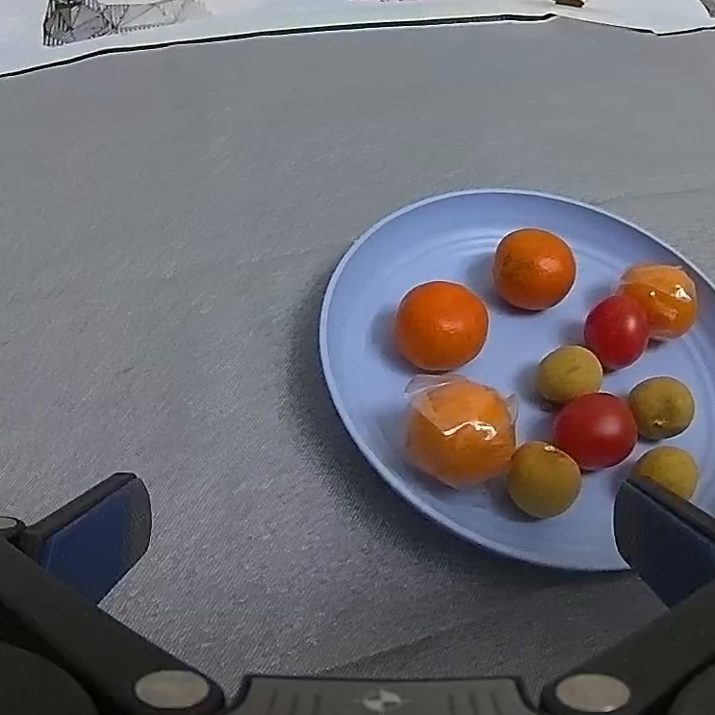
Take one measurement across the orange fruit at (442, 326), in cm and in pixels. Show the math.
Actual size: about 4.0 cm
Edge pixels: (394, 326), (488, 326)
Apparent size = 488 - 394 = 94 px
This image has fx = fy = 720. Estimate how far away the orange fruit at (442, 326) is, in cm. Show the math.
Distance = focal length * actual size / apparent size = 720 * 4.0 / 94 = 30.6 cm
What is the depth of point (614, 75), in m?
0.509
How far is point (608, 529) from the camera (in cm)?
25.9
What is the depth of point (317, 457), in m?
0.274
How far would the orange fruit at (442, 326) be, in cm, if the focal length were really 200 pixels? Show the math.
Distance = focal length * actual size / apparent size = 200 * 4.0 / 94 = 8.5 cm
